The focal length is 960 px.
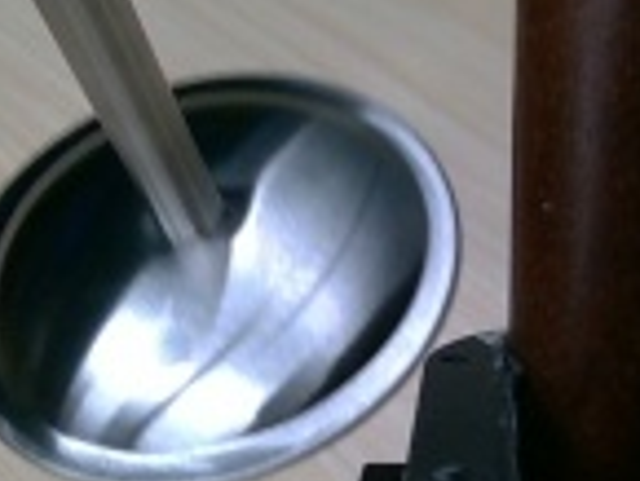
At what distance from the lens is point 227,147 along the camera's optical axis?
313mm

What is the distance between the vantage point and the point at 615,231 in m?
0.083

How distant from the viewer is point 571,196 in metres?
0.084

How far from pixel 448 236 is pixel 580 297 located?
19.1 cm

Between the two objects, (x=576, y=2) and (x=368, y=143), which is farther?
(x=368, y=143)

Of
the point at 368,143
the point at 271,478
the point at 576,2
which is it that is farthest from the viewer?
the point at 368,143

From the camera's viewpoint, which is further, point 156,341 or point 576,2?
point 156,341

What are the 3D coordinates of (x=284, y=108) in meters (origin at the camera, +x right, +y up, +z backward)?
(-0.009, 0.041, -0.317)

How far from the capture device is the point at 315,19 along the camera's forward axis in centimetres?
34.7

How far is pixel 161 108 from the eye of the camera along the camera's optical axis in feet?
0.803

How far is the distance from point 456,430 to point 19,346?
0.225 m

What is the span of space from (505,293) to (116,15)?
0.395 feet

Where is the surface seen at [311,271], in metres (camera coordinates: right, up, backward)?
(-0.001, -0.009, -0.280)

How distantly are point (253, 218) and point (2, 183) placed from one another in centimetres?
8.5

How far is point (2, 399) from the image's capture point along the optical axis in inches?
10.78

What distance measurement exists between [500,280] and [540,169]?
0.186 metres

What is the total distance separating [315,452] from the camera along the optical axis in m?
0.248

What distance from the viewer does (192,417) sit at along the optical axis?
0.260 metres

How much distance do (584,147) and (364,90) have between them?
0.793 feet

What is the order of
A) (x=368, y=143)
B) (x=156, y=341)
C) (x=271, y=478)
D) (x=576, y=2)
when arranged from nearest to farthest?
1. (x=576, y=2)
2. (x=271, y=478)
3. (x=156, y=341)
4. (x=368, y=143)

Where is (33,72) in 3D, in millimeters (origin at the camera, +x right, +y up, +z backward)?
(-95, 56, -356)

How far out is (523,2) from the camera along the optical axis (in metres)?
0.087
